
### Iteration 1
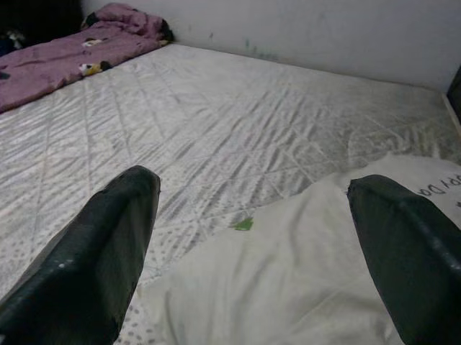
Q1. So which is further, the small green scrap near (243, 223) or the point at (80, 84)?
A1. The point at (80, 84).

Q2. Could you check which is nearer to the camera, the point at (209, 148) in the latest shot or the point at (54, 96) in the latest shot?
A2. The point at (209, 148) in the latest shot.


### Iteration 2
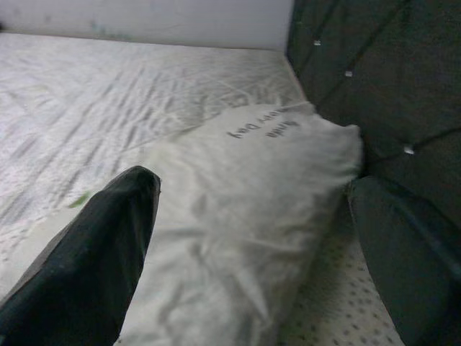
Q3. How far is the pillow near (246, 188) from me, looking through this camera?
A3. 38.5 cm.

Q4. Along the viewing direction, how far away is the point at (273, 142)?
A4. 46.7 cm.

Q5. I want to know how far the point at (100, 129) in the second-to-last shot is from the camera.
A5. 83.1 cm.


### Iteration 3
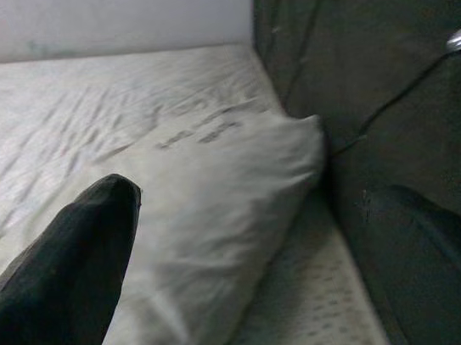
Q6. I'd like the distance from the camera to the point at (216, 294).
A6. 35.6 cm.

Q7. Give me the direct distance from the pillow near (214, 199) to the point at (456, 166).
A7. 24.7 cm.

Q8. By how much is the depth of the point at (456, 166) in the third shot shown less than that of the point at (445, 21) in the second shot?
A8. 11.0 cm.

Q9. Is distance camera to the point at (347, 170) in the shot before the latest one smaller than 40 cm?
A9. No.

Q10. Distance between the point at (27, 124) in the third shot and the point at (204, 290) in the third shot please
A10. 81.2 cm.

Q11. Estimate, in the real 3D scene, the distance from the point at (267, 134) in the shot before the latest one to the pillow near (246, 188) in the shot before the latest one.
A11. 13.3 cm.

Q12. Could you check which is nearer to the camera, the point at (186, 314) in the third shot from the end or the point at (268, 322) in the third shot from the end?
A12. The point at (268, 322) in the third shot from the end.

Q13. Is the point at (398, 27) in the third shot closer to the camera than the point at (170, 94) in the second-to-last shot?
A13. Yes.

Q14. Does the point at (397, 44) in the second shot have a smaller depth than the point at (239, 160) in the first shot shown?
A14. Yes.

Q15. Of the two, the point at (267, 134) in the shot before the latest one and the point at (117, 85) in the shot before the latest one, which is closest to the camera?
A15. The point at (267, 134) in the shot before the latest one.

